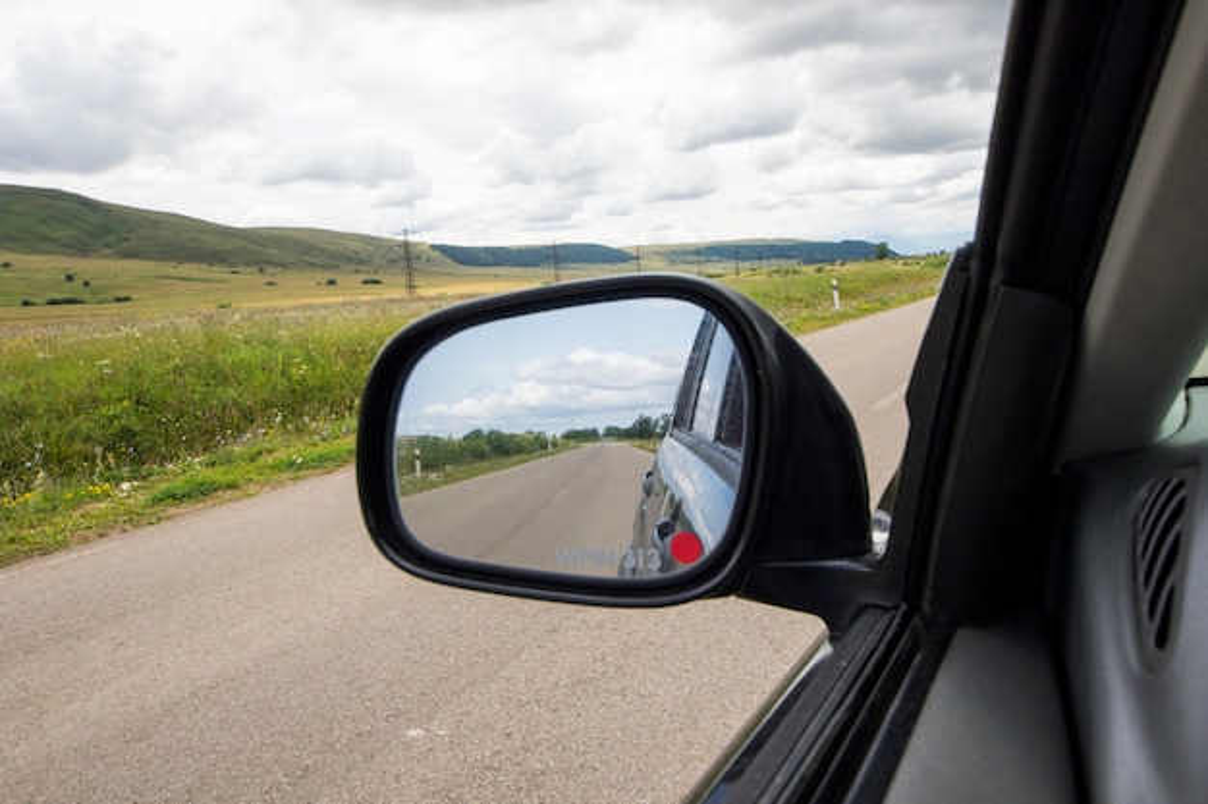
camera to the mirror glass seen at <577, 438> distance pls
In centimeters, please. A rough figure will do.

69 centimeters from the camera.

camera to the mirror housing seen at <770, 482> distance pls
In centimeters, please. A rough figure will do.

57 centimeters from the camera.

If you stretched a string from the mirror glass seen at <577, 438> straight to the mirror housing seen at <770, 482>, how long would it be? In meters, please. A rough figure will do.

About 0.15 meters.

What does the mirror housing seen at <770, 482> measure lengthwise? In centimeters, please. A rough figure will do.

around 22 centimeters

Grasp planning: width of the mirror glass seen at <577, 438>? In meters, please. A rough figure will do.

I'd estimate 0.18 meters.

